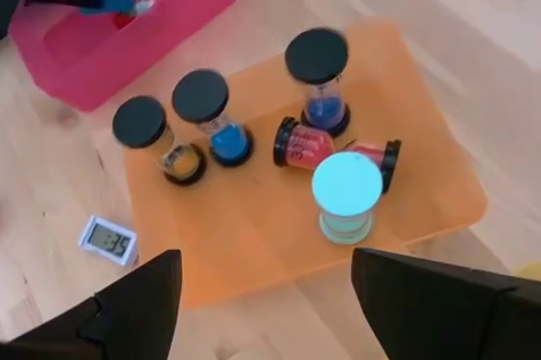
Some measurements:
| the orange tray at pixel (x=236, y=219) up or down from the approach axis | down |
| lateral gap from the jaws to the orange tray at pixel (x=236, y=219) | 0.011m to the left |
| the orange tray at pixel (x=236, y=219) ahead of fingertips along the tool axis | 0.231m |
